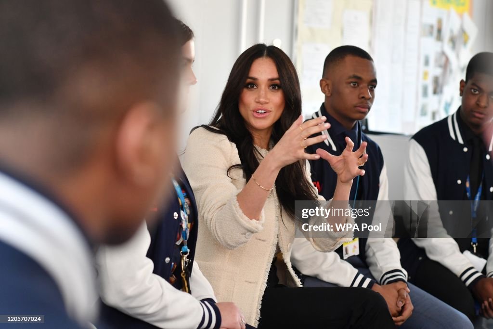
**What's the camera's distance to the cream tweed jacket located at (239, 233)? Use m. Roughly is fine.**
about 2.19 m

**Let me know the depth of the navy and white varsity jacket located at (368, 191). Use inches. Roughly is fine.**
about 114 in

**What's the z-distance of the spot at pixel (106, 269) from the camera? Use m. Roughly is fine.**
about 1.78 m

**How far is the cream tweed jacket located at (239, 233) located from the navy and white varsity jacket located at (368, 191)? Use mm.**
about 858 mm

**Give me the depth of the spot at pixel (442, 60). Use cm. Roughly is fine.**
about 389 cm

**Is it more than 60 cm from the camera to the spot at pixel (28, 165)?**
yes

